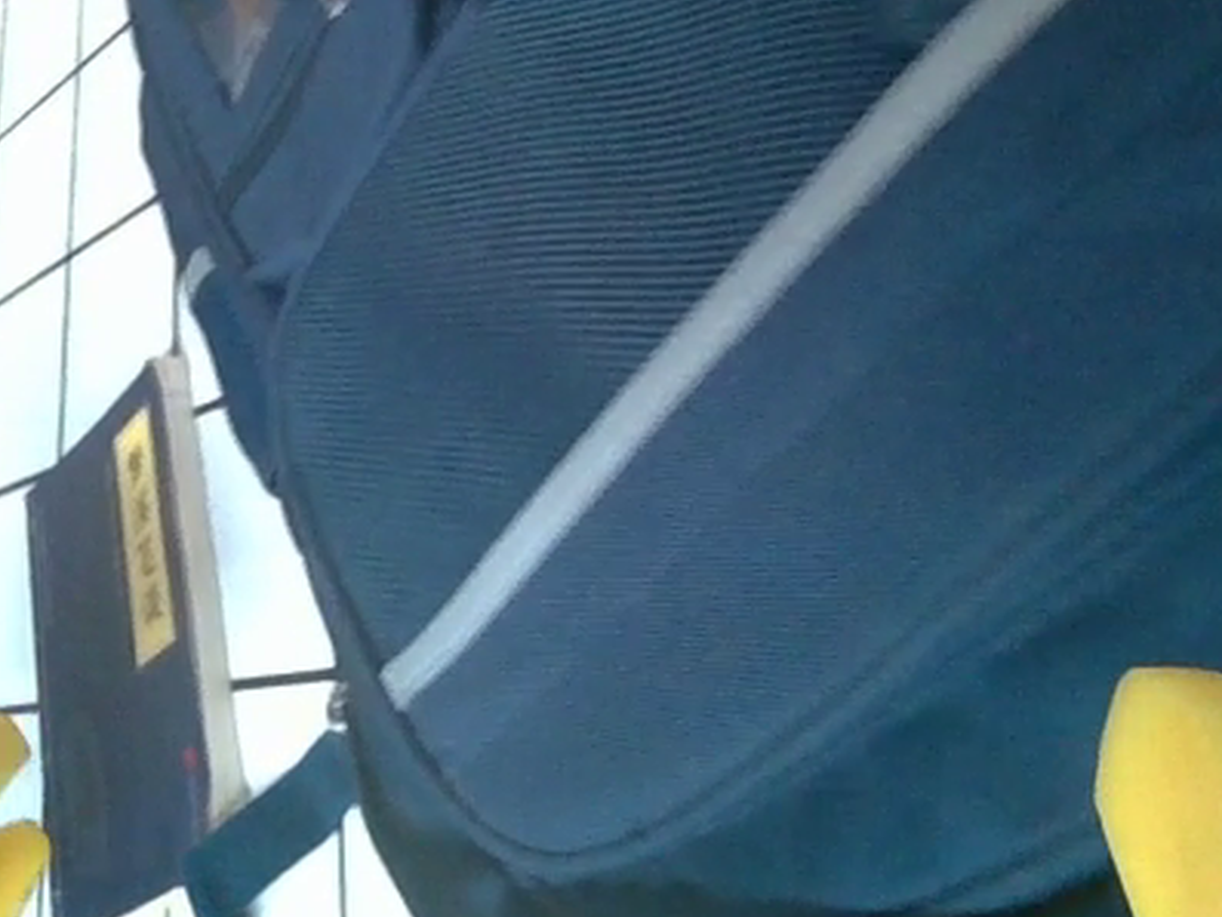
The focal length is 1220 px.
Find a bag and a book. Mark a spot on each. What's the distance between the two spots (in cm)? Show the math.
Bag: at (823, 226), depth ~ 18.3 cm
Book: at (140, 733), depth ~ 43.0 cm
Offset across the image ~ 24.2 cm
Depth offset = 43.0 - 18.3 = 24.7 cm
Total distance = sqrt(offset across the image**2 + depth offset**2) = sqrt(24.2**2 + 24.7**2) = 34.6 cm
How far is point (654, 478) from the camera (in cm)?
20.5
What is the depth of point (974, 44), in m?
0.169
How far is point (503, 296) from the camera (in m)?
0.242
